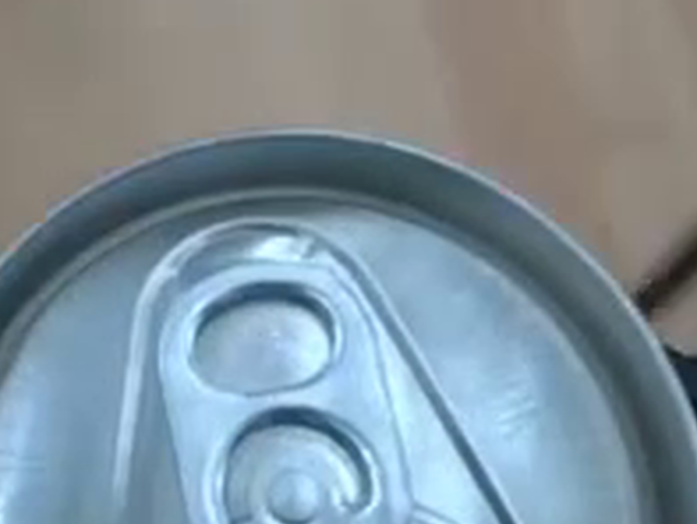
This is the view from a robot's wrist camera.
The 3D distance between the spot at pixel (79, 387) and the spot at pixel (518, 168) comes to 35.1 centimetres.
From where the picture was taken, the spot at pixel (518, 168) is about 42.2 centimetres away.
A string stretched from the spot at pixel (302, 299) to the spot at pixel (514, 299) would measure 1.6 centimetres.
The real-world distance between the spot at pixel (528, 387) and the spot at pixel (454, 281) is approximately 0.9 centimetres.
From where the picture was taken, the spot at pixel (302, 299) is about 8.6 centimetres away.
